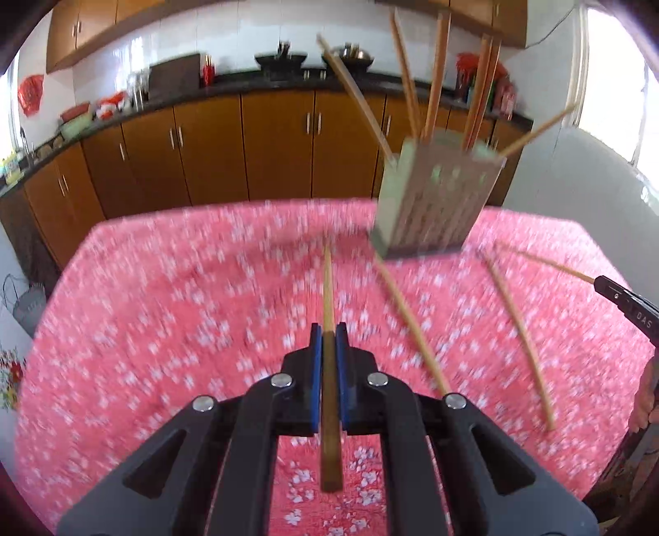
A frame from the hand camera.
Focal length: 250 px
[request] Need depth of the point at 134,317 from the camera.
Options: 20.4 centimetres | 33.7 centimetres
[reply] 20.4 centimetres
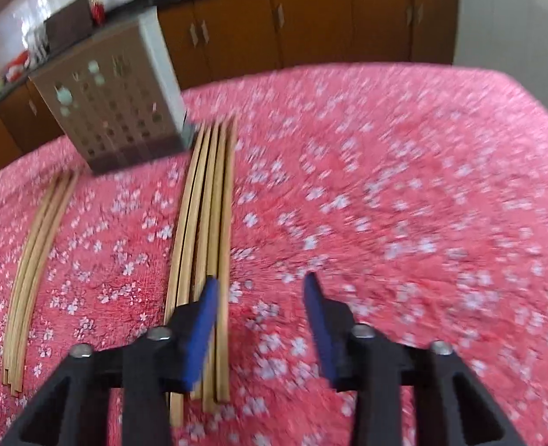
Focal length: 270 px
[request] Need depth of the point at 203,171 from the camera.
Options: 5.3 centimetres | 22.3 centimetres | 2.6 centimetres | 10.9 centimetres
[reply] 22.3 centimetres
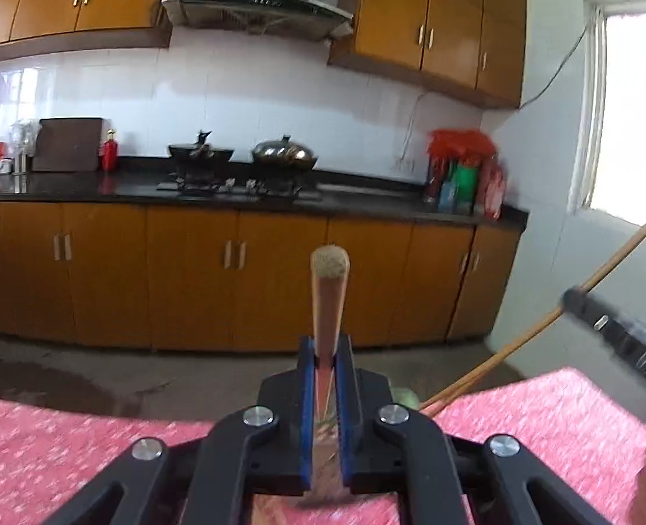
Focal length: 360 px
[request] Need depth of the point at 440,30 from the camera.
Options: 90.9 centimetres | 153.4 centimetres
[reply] 153.4 centimetres
